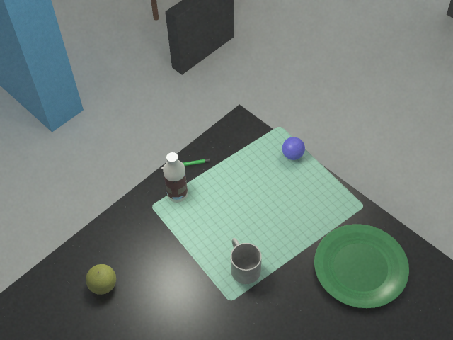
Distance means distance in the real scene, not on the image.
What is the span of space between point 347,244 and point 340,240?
2.3cm

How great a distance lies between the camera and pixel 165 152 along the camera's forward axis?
3.048m

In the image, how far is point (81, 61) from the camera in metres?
3.384

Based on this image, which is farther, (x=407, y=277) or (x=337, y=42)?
(x=337, y=42)

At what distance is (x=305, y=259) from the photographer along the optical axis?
1.813 metres

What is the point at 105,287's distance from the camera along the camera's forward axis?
172.3 cm

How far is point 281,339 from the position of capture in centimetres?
168.7

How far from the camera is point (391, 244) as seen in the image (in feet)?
5.963

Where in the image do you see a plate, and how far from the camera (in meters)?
(362,265), 1.794 meters

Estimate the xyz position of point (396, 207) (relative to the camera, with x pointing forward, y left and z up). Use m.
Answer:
(2.854, -0.708, -0.158)

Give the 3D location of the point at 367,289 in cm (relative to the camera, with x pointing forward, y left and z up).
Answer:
(175.5, -35.9, -30.5)

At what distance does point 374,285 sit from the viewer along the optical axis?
176.1cm

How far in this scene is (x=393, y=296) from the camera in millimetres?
1729

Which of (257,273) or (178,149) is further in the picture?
(178,149)

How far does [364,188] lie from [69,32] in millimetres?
1696

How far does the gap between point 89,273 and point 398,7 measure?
246.9 cm

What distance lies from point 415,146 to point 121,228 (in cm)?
163.1

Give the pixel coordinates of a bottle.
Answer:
(175,178)

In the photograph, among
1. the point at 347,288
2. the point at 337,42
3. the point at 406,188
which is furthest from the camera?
the point at 337,42
